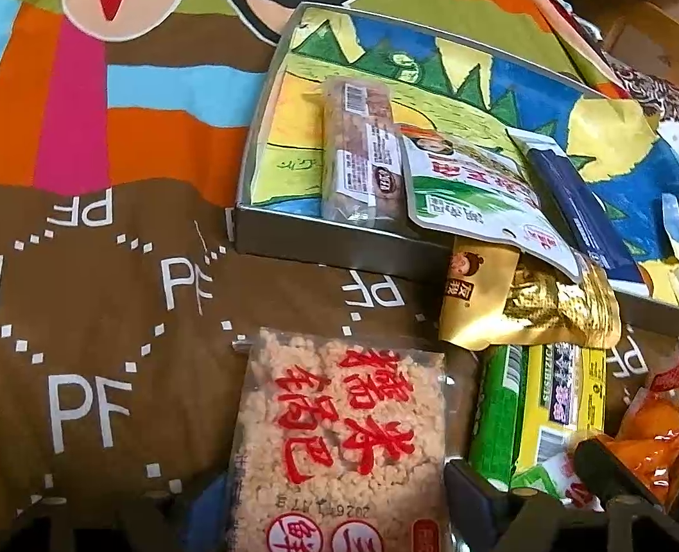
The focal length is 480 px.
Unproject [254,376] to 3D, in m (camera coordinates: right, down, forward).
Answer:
(-0.028, 0.033, 0.152)

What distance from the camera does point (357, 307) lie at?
0.223 metres

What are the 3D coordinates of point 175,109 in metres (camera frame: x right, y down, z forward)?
(-0.102, -0.109, 0.278)

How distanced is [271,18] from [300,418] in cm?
35.3

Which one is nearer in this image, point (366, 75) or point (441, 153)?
point (441, 153)

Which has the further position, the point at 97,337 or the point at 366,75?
the point at 366,75

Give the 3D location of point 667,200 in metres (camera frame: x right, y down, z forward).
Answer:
(0.287, -0.080, 0.347)

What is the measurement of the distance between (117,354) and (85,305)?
2.5 cm

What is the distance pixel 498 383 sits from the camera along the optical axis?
20.1 centimetres

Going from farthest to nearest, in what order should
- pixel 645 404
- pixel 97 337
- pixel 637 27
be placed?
pixel 637 27, pixel 645 404, pixel 97 337

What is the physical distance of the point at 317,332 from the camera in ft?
0.674

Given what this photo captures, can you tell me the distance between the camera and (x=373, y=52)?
0.376 meters

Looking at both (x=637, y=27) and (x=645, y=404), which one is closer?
(x=645, y=404)

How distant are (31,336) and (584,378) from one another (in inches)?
9.64

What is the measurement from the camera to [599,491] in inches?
6.61

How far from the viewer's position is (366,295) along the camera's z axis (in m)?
0.231

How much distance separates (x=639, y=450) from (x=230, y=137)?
285mm

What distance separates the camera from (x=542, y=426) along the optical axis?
0.195 metres

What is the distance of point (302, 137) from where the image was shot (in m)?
0.299

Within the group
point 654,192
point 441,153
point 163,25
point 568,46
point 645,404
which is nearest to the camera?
point 645,404

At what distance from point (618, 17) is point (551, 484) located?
80.0 centimetres

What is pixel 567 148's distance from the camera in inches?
14.88

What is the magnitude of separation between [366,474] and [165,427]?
6.8cm
